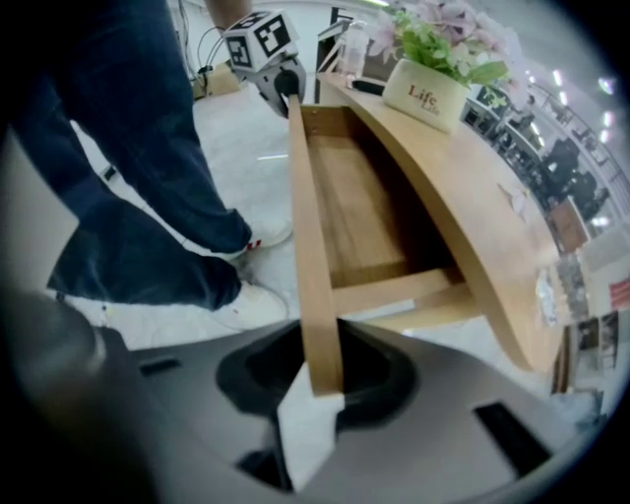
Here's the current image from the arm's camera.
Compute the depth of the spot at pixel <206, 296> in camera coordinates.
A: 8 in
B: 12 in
B: 12 in
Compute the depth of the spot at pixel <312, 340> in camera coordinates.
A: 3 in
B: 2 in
A: 3 in
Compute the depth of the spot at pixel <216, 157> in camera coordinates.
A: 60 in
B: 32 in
B: 32 in
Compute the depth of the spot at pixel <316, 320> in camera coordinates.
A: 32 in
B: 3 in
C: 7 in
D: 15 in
B: 3 in
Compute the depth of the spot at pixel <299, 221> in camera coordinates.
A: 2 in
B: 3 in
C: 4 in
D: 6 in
C: 4 in
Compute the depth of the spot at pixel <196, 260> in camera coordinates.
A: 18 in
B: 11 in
B: 11 in
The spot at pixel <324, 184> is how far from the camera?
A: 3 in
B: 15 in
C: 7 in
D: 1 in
C: 7 in
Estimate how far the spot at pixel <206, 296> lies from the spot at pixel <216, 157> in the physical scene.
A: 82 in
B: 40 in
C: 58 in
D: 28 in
B: 40 in
